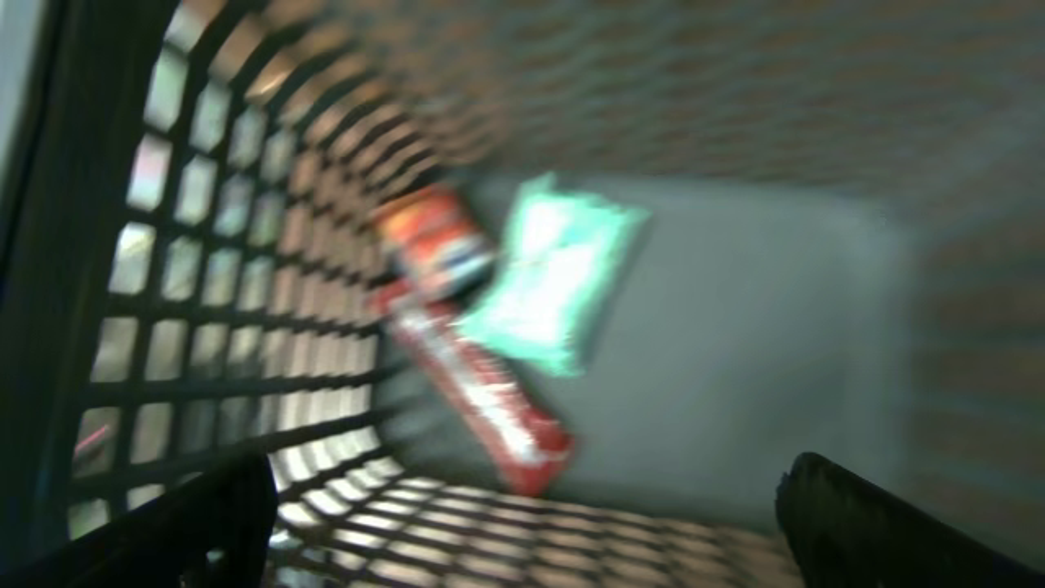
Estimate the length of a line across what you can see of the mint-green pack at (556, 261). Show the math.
Real size ≈ 12.9 cm
Opposite edges: (516, 358), (585, 192)
Size in the image = √((585 - 516)² + (358 - 192)²) = 180 px
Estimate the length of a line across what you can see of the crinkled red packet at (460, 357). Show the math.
Real size ≈ 17.0 cm
Opposite edges: (403, 282), (552, 478)
Size in the image = √((552 - 403)² + (478 - 282)²) = 246 px
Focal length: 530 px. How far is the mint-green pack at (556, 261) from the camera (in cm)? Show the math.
Distance = focal length · real size / size in the image = 530 · 12.9 / 180 = 38.0 cm
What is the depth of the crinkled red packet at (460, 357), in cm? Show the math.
Distance = focal length · real size / size in the image = 530 · 17.0 / 246 = 36.6 cm
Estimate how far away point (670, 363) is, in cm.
36.8
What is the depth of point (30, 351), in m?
0.162
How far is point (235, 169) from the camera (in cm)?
24.2
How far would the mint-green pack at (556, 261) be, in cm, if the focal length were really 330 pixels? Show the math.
Distance = focal length · real size / size in the image = 330 · 12.9 / 180 = 23.6 cm
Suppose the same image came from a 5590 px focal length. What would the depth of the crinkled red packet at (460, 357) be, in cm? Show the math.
Distance = focal length · real size / size in the image = 5590 · 17.0 / 246 = 386.3 cm
